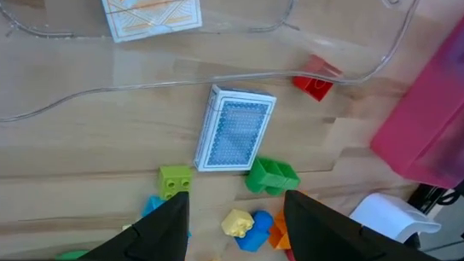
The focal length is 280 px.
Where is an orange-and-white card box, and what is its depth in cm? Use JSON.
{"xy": [141, 17], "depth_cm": 19.0}
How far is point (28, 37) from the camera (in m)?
0.19
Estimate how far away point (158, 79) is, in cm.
24.4
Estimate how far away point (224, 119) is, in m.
0.27
